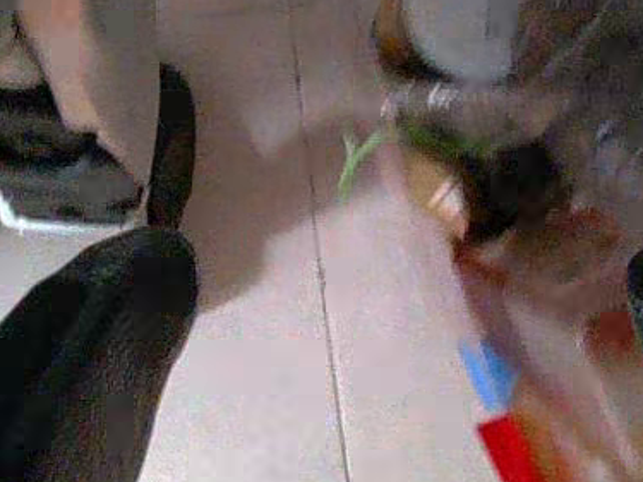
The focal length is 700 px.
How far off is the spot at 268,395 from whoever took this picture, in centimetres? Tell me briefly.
Seen from the camera, the spot at 268,395 lies at a depth of 57 centimetres.
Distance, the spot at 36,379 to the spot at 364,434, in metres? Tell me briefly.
The distance from the spot at 36,379 to the spot at 364,434 is 0.54 metres.
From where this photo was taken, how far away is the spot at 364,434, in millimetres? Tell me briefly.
In this image, the depth of the spot at 364,434 is roughly 578 millimetres.
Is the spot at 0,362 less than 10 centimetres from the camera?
Yep.
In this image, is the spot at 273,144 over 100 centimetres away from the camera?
Nope.
